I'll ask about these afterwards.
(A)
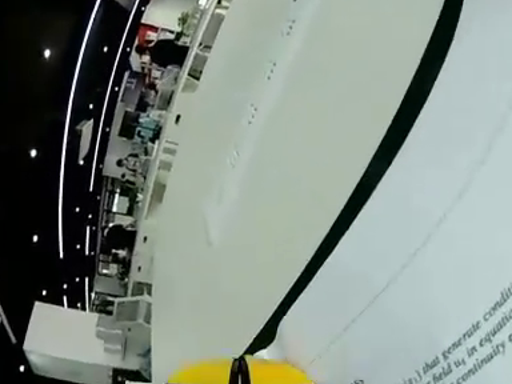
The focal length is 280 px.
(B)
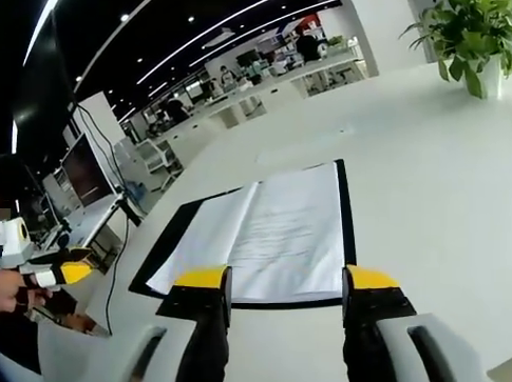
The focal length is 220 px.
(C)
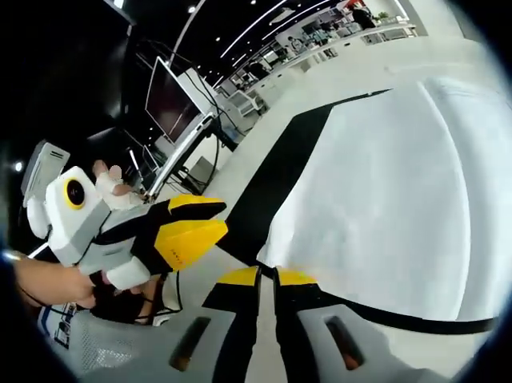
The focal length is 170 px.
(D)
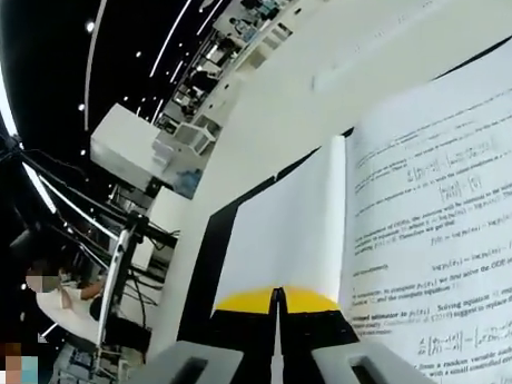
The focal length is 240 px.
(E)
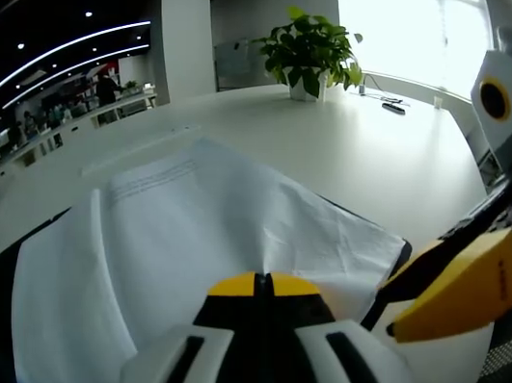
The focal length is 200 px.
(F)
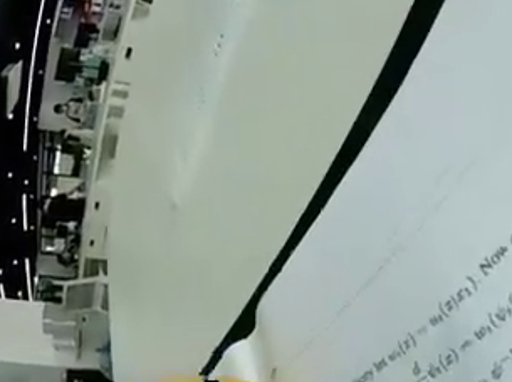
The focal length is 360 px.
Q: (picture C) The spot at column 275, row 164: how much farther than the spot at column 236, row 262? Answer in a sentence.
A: My estimate is 3.3 inches.
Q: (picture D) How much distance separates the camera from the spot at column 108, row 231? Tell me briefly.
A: Approximately 17.0 inches.
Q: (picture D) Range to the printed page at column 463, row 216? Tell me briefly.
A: Depth: 2.9 inches.
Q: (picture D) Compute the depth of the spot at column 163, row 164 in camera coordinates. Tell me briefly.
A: Around 155.8 inches.
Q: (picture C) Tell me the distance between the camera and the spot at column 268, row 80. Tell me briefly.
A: Approximately 83.7 inches.
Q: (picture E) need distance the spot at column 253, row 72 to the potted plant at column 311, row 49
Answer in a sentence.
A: I get 102.6 inches.
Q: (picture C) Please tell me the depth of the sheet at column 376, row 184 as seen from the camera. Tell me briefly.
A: Depth: 4.8 inches.
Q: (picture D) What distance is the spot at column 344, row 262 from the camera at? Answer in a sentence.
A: It's about 4.9 inches away.
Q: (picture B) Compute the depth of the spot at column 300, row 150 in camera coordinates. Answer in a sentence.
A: It's roughly 23.1 inches from the lens.
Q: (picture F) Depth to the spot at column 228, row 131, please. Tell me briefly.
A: Depth: 7.3 inches.
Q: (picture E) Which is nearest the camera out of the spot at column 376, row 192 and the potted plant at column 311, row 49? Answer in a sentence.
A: The closer one is the spot at column 376, row 192.
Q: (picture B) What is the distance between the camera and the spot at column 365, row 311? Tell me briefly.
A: 2.7 inches from the camera.
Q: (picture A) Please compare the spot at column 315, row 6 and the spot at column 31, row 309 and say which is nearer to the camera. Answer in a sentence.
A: Pretty sure it's the spot at column 315, row 6.
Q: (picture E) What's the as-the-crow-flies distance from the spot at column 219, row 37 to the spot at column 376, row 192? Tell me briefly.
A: Estimated: 156.1 inches.
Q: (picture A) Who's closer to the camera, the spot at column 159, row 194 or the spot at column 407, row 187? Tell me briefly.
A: The spot at column 407, row 187, I think.
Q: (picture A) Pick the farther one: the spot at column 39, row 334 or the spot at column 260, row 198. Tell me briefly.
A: the spot at column 39, row 334
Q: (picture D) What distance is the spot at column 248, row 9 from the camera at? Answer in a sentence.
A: The spot at column 248, row 9 sits about 165.9 inches away.
